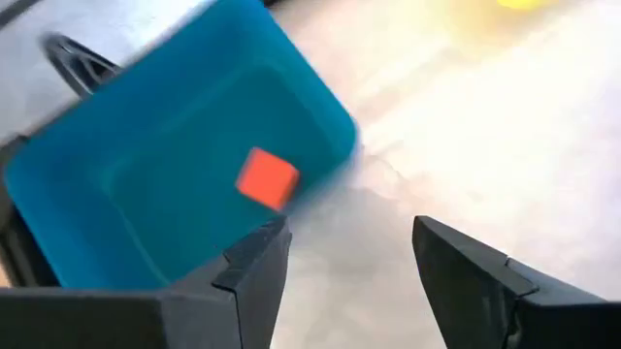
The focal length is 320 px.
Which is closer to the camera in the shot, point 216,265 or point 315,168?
point 216,265

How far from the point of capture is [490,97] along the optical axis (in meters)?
0.221

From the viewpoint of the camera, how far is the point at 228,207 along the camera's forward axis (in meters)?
0.235

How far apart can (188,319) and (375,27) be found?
0.793ft

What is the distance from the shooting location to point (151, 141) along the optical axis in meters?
0.240

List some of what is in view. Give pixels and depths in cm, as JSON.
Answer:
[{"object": "block", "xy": [266, 178], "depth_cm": 21.0}]

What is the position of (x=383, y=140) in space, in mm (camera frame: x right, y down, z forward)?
(51, -27, 227)

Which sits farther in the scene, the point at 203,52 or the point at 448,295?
the point at 203,52

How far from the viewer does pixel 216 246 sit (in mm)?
233

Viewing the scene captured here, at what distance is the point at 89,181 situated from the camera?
0.231 meters

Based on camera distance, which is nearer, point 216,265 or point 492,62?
point 216,265

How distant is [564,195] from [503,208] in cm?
4.1

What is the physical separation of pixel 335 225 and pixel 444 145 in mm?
96

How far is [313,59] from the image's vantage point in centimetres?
23.9

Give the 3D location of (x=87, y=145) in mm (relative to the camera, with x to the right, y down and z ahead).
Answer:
(-152, -22, 210)

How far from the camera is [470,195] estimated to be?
0.711 ft

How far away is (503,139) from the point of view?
0.217m

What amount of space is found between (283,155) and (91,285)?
0.145m
